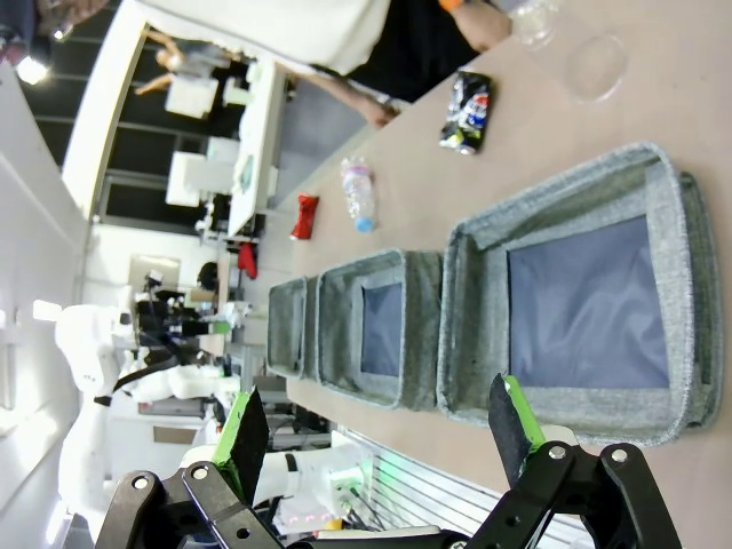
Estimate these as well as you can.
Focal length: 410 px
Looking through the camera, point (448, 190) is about 0.60 m away.
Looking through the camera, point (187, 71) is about 4.27 m away.
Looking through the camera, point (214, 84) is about 4.51 m away.
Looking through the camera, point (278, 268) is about 4.24 m away.
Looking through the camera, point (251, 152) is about 2.22 m away.
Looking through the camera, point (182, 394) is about 2.20 m away.
